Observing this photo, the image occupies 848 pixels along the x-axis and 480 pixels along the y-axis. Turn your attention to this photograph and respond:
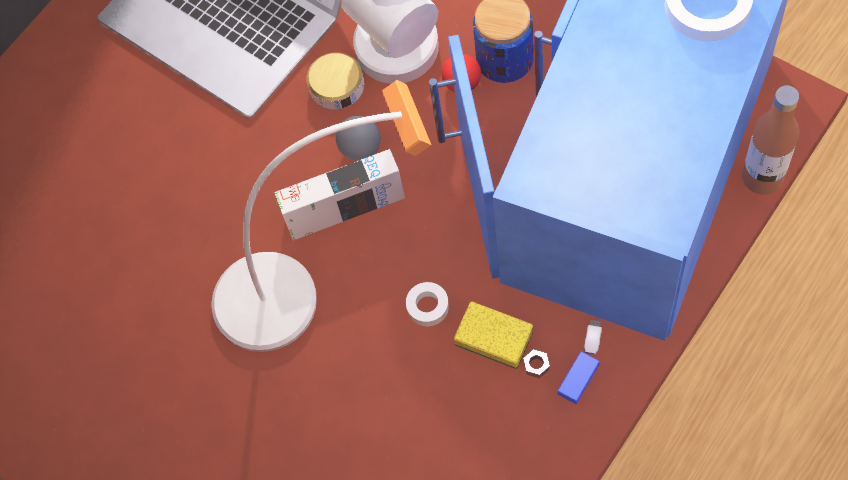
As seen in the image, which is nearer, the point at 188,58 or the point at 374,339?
the point at 374,339

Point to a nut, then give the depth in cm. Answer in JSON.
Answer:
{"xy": [539, 356], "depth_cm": 192.4}

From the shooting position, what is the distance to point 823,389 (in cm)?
275.6

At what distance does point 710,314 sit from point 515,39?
1.03 meters

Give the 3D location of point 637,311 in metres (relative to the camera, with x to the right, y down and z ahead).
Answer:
(0.287, 0.096, 1.877)

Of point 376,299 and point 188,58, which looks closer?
point 376,299

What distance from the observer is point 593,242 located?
1734mm

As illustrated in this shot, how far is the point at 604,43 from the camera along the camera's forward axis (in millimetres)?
1812

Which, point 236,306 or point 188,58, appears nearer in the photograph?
point 236,306

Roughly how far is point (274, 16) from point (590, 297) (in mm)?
694

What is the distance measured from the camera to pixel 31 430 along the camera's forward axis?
6.418 ft

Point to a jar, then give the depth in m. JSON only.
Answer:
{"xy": [503, 39], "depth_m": 2.013}

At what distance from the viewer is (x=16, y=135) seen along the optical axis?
2156mm

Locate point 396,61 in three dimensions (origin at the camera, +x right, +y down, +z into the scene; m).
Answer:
(-0.042, -0.270, 2.113)

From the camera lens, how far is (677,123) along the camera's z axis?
1.76 metres

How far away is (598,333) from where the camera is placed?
1937mm

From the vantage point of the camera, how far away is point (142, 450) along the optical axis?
193.1 cm

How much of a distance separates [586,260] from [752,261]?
1182mm

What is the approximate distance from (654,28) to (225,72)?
696mm
